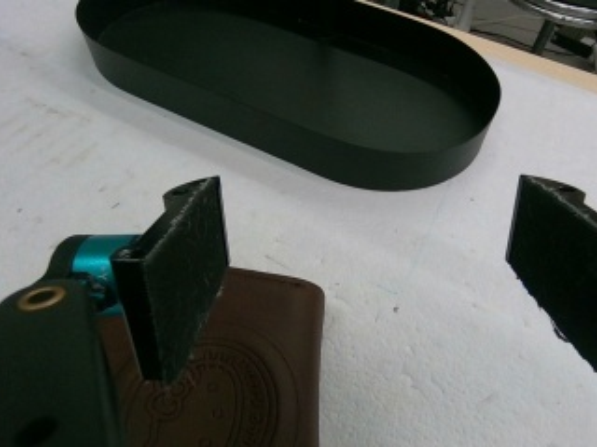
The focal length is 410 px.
**Question:** Say which is more distant from the camera: the spot at pixel column 321, row 267 or the wallet at column 249, row 371.
**Answer:** spot at pixel column 321, row 267

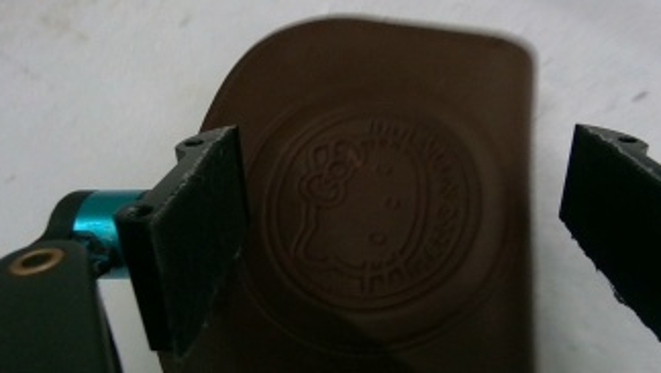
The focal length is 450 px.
**Question:** Say which is more distant from the camera: the spot at pixel column 578, row 176 or the spot at pixel column 154, row 278.
**Answer:** spot at pixel column 578, row 176

